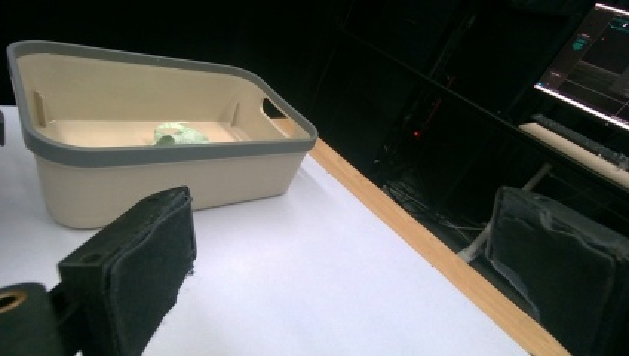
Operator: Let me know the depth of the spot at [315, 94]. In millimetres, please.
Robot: 1531
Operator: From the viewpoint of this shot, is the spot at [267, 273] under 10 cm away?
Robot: no
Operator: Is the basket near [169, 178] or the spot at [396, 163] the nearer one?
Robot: basket near [169, 178]
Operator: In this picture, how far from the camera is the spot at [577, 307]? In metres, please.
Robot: 0.064
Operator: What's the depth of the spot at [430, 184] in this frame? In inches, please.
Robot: 74.3
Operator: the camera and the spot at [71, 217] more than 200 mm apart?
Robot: yes
